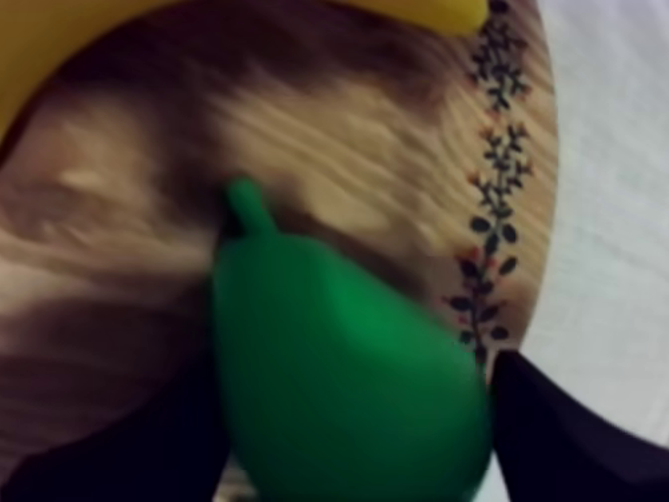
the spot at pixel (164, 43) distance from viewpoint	11 cm
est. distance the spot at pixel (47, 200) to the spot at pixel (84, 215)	1 cm
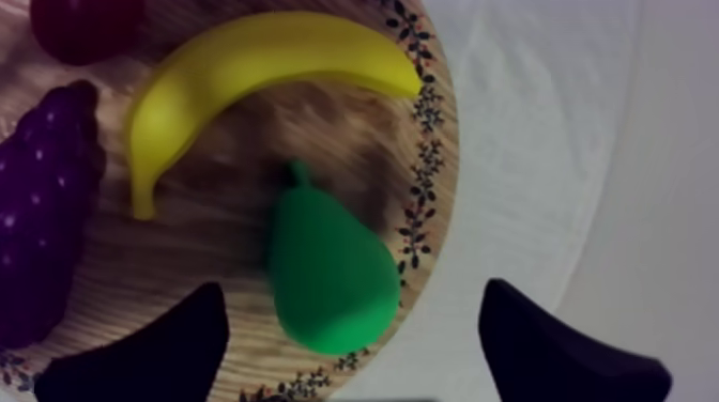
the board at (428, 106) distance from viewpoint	22 cm
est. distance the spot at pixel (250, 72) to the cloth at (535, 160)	22 cm
